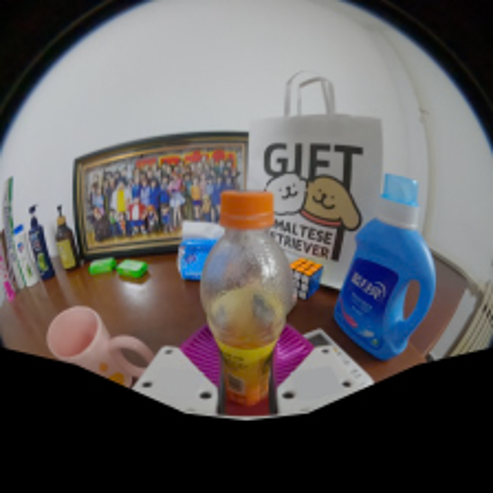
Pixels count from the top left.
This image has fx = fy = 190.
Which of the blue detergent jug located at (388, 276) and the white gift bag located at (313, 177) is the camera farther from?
The white gift bag

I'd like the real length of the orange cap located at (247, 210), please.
2.5 cm

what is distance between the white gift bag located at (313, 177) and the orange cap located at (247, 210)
30.2 cm

